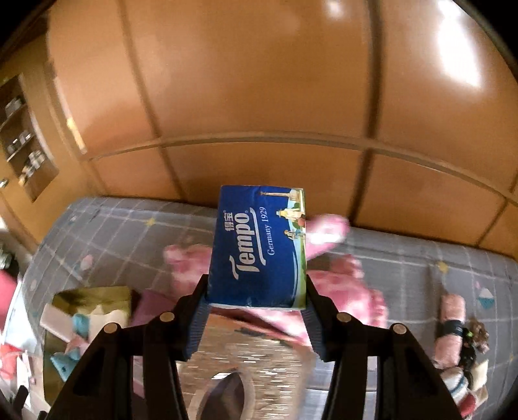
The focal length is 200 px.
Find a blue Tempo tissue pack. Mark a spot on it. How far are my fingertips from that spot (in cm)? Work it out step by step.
Where the fingertips would meet: at (256, 280), depth ≈ 12.9 cm
Blue Tempo tissue pack: at (258, 261), depth ≈ 10.3 cm
Ahead = object depth − fingertip depth = 10.3 − 12.9 = -2.6 cm
Right of the fingertips ≈ 0.1 cm
Down from the fingertips ≈ -1.7 cm
Total distance = √(ahead² + right² + down²) = √((-2.6)² + 0.1² + (-1.7)²) = 3.1 cm
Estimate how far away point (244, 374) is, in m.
0.124
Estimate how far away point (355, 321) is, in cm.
7.0
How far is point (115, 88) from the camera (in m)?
0.260
